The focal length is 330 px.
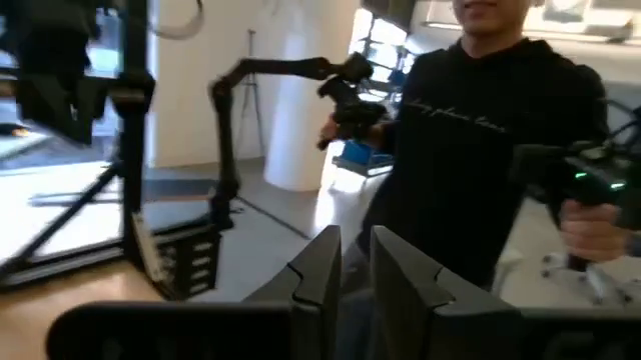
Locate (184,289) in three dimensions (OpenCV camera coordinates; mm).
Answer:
(-375, 288, 871)

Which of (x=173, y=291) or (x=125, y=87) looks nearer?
(x=125, y=87)

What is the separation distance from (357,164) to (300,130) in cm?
112.6

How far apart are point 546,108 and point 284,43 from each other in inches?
127.54

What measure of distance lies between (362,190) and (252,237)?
2.073 meters

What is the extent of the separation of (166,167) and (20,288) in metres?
3.223

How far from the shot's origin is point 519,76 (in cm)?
60.0

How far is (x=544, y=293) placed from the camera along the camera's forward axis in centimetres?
263.1

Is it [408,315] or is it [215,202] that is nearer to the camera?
[408,315]

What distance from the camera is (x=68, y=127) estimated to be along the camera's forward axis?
34.2 centimetres

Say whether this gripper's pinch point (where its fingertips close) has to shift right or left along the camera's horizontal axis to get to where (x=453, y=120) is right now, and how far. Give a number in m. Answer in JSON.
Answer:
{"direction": "right", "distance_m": 0.251}

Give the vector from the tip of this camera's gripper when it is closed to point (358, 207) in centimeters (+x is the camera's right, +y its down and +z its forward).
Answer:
(39.5, 26.7, 371.2)

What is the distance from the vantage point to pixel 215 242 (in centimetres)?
91.3

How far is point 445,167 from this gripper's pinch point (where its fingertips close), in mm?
606

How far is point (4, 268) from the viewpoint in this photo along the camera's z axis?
1.888 ft

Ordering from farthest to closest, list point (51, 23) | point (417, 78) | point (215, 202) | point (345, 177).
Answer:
point (345, 177) → point (215, 202) → point (417, 78) → point (51, 23)

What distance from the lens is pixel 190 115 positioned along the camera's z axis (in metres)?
3.510

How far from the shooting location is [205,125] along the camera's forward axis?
12.030 ft

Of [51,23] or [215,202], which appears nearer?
[51,23]

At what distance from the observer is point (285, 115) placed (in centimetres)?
356.8

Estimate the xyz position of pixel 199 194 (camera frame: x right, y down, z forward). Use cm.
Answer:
(-119.6, 11.0, 313.0)

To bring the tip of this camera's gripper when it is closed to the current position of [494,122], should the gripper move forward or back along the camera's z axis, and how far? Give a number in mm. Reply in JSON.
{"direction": "forward", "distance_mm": 499}

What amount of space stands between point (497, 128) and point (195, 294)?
0.855 metres

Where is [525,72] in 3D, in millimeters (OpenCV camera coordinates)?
(375, -206, 597)

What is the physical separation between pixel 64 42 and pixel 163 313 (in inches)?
16.97

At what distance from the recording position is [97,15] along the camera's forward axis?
0.362 metres

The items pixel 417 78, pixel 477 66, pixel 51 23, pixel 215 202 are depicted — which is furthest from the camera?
pixel 215 202
